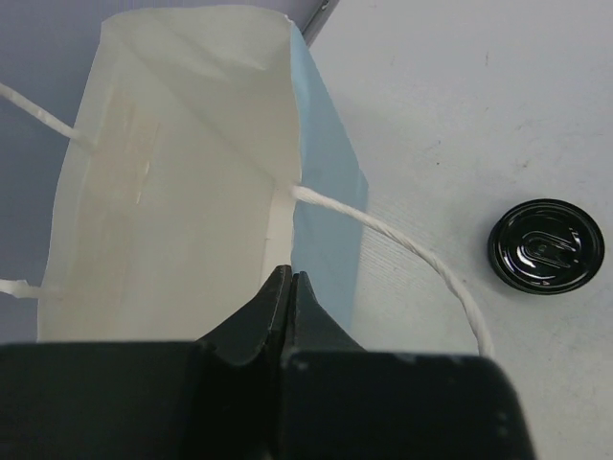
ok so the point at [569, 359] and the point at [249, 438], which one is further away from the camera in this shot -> The point at [569, 359].
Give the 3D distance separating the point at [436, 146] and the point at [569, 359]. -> About 26.5 cm.
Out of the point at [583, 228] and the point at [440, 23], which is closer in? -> The point at [583, 228].
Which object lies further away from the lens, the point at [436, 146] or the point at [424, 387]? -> The point at [436, 146].
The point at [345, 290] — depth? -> About 40.3 cm.
